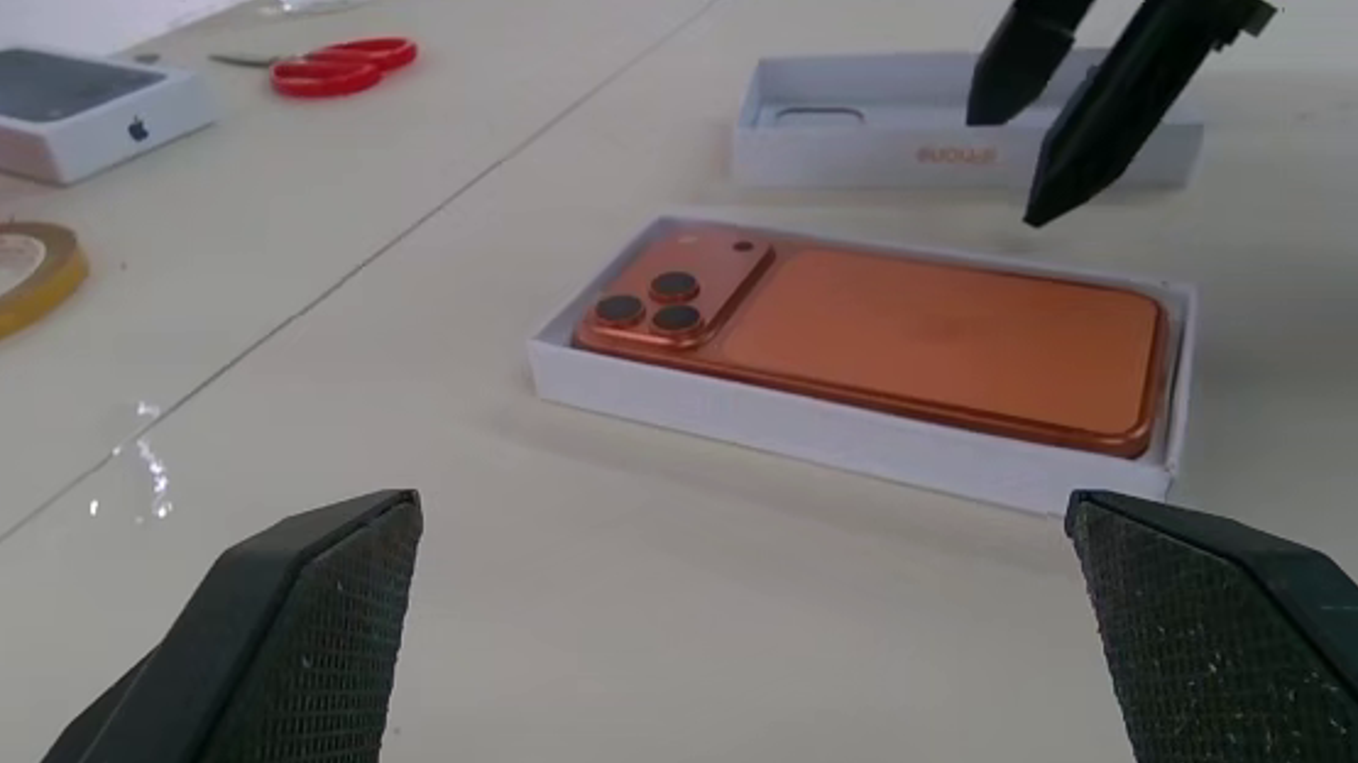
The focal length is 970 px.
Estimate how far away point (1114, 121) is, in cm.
29.6
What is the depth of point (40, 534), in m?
0.26
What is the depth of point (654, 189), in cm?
39.9
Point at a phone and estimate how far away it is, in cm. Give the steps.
Pixel: (1006, 353)
Edge pixels: (611, 284), (1165, 380)
Size in the image = √((1165 − 611)² + (380 − 284)²) = 562 px
True size ≈ 15.3 cm
Depth = focal length × true size / size in the image = 970 × 15.3 / 562 = 26.4 cm
